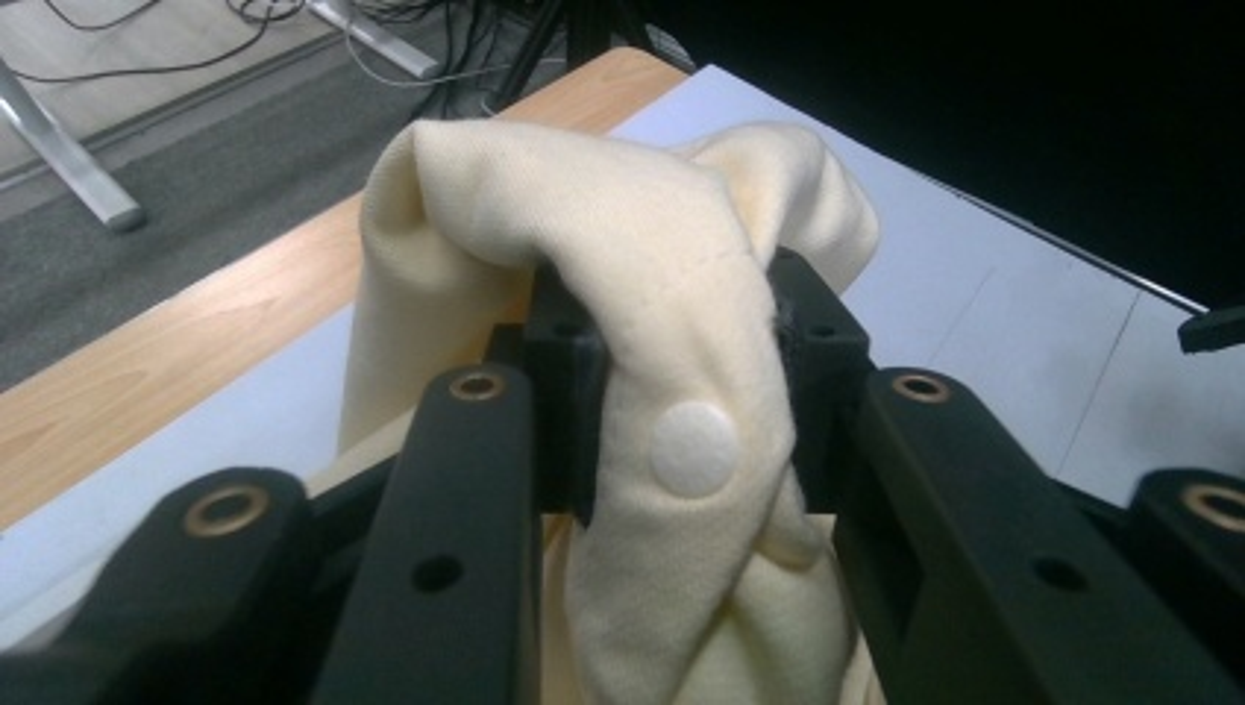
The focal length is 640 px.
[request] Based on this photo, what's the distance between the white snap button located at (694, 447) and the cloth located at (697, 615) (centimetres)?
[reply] 2.1 cm
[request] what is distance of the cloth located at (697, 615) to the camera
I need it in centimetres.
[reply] 7.9 cm
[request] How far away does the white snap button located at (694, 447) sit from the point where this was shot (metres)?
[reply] 0.079 m
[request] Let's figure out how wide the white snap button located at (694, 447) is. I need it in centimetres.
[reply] 1.1 cm
